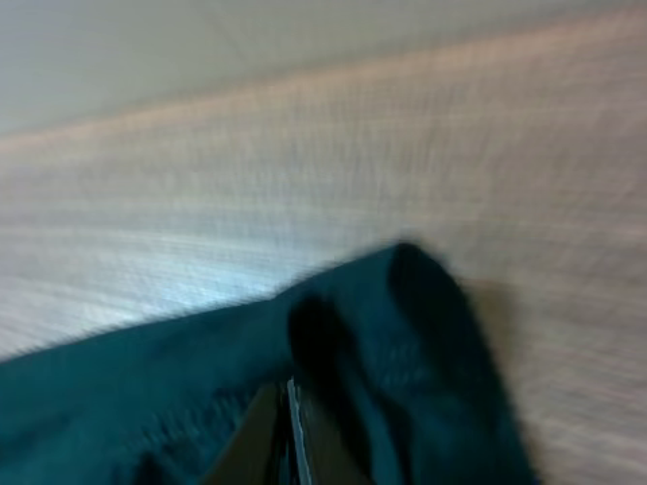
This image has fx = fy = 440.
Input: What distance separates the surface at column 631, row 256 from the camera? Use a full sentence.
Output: In camera coordinates, the surface at column 631, row 256 has a depth of 12.3 centimetres.
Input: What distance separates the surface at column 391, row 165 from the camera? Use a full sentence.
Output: In camera coordinates, the surface at column 391, row 165 has a depth of 17.3 centimetres.
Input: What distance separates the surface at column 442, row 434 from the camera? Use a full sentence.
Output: In camera coordinates, the surface at column 442, row 434 has a depth of 11.4 centimetres.
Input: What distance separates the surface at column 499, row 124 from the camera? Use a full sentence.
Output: In camera coordinates, the surface at column 499, row 124 has a depth of 15.9 centimetres.
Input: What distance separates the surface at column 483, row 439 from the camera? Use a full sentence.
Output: In camera coordinates, the surface at column 483, row 439 has a depth of 11.2 centimetres.
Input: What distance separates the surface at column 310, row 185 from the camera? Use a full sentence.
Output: In camera coordinates, the surface at column 310, row 185 has a depth of 18.7 centimetres.
